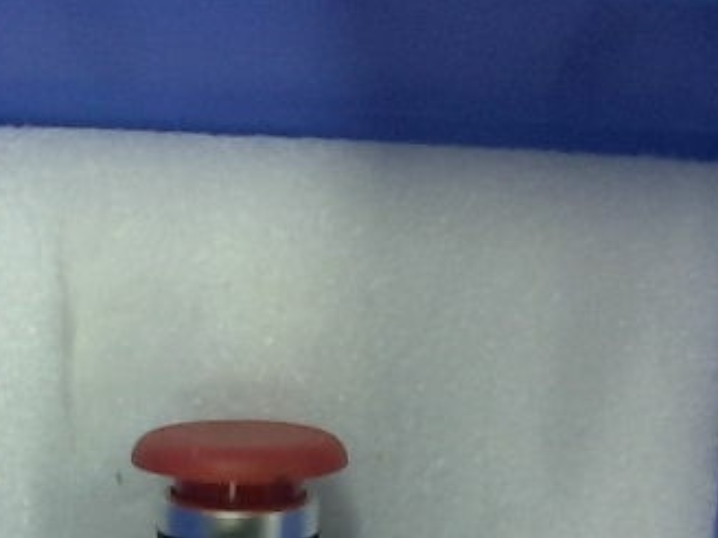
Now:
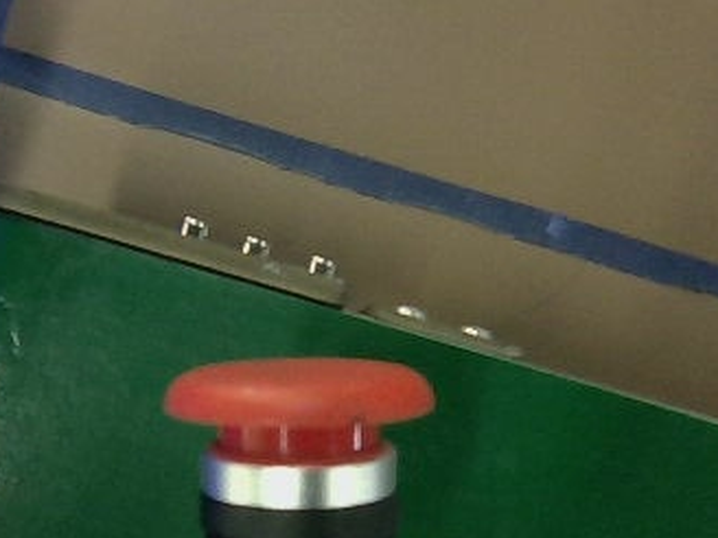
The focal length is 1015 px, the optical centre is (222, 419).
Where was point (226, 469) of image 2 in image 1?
moved
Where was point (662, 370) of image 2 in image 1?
out of view
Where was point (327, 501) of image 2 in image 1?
moved
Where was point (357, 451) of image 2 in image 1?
moved
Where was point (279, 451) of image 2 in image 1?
moved
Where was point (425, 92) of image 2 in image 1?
out of view
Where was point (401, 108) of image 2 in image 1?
out of view
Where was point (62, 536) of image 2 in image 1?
out of view
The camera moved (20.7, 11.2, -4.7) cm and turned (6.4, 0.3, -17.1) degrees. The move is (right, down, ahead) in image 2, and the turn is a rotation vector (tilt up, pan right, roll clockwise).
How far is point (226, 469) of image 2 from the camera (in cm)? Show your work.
In image 1: it moved, so can't triangulate
Depth ≈ 14.0 cm
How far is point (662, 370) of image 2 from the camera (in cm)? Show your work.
In image 1: out of view, so can't triangulate
Depth ≈ 28.1 cm
